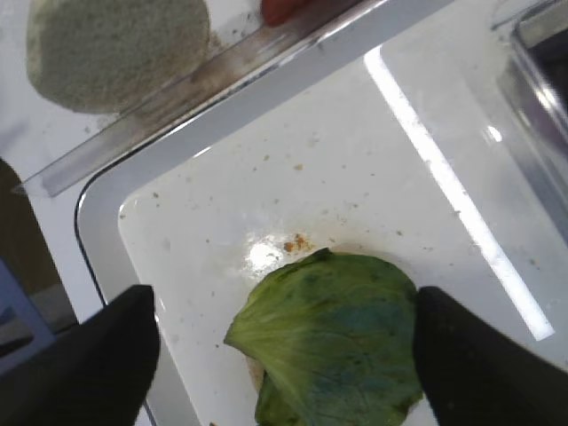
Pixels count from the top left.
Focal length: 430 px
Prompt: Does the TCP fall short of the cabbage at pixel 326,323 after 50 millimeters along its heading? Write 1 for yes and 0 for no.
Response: 1

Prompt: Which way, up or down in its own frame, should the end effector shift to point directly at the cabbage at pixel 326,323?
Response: Down.

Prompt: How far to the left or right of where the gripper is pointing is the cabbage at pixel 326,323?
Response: 1.9 centimeters right.

